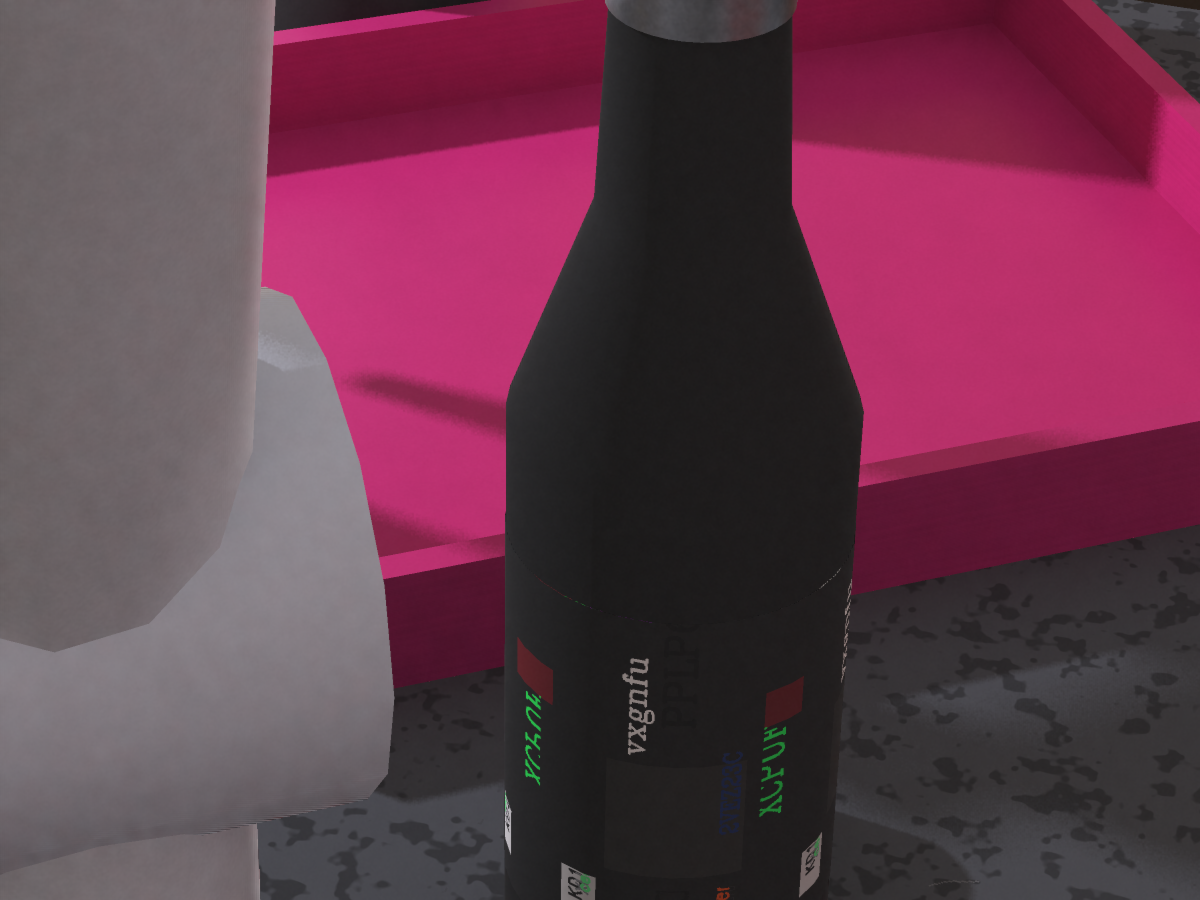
Query: What distance separates the surface at (765, 634) from the camera in centimetres? Just the number.
Result: 56.5
Query: What distance separates the surface at (523, 849) from the camera in centimetres? Just the number.
Result: 60.7
Query: What distance separates the surface at (534, 572) from the camera in centimetres? Just the number.
Result: 57.0
Query: What distance separates the surface at (152, 627) from the camera in centimetres? Just the number.
Result: 43.5
